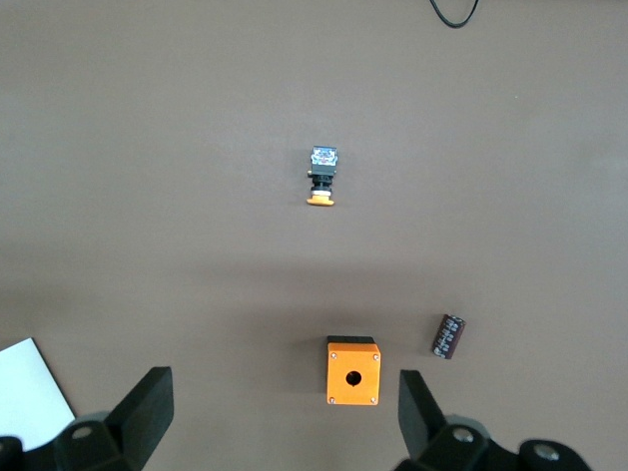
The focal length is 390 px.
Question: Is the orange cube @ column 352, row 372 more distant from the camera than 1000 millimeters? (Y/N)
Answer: N

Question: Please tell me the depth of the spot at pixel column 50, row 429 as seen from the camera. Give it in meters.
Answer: 0.549 meters from the camera.

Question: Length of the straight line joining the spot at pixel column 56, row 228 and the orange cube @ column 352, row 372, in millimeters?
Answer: Best guess: 485 millimeters.

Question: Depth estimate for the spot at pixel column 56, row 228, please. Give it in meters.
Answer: About 0.571 meters from the camera.

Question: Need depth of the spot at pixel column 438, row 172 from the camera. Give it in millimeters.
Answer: The camera is 568 millimeters from the spot at pixel column 438, row 172.

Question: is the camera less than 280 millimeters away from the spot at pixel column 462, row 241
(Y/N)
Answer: N

